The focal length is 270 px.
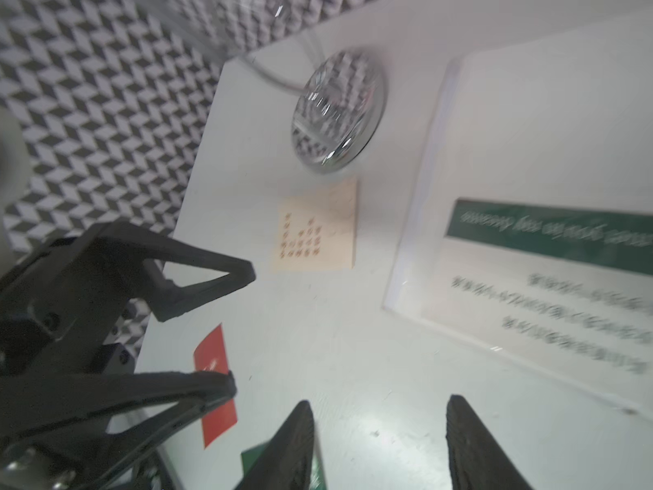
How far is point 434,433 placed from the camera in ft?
0.685

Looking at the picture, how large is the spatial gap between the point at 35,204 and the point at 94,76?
241 millimetres

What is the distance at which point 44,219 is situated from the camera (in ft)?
1.780

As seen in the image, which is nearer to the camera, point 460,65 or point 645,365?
point 645,365

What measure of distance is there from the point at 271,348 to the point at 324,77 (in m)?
0.345

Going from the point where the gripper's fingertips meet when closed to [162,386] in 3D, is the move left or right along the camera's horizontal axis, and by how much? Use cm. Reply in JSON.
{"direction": "left", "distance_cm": 8.4}

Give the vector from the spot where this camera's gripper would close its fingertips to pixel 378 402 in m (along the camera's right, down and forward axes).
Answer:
(0.035, 0.082, 0.154)

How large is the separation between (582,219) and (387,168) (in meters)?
0.176

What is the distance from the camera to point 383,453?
232 millimetres

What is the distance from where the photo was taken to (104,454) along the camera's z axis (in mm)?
132

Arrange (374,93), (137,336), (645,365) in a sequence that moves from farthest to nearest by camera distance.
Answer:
(137,336) > (374,93) > (645,365)

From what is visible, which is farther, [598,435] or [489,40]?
[489,40]

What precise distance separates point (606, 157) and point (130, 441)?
32.0 cm

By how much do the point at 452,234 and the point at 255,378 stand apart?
0.298 meters

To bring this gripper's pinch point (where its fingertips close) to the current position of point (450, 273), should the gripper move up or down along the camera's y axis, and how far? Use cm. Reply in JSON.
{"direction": "up", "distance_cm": 3.0}

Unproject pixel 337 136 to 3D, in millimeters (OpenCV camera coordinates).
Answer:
(16, -123, 339)

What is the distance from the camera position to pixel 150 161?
0.642 m

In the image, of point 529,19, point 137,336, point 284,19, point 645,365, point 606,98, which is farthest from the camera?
point 137,336

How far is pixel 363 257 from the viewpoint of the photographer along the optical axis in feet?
0.956

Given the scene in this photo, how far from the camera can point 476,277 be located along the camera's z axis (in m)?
0.210

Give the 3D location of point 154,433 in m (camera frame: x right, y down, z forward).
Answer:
(-0.079, 0.082, 0.133)

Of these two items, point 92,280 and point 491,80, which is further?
point 491,80

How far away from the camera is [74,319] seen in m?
0.150

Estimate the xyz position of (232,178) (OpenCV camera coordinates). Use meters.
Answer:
(-0.173, -0.115, 0.533)

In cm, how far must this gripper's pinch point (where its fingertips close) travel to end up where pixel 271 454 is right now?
3.6

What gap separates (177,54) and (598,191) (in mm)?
777

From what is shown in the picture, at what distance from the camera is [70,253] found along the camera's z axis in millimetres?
159
